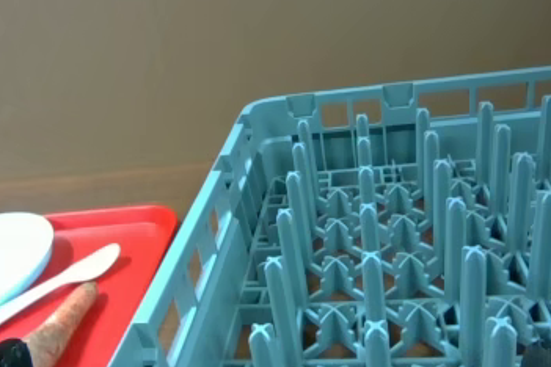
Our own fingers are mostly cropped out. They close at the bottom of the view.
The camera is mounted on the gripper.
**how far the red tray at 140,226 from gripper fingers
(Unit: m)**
The red tray at 140,226 is 0.443 metres away.

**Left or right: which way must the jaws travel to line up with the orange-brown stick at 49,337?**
Left, that's it.

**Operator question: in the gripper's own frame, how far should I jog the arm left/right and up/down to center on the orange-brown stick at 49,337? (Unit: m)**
The gripper should go 0.160 metres left and 0.177 metres down.

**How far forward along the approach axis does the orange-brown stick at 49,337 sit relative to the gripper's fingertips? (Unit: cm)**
It's 20.3 centimetres.

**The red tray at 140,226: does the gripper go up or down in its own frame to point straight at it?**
In the end effector's frame, pointing straight at the red tray at 140,226 requires the gripper to move down.

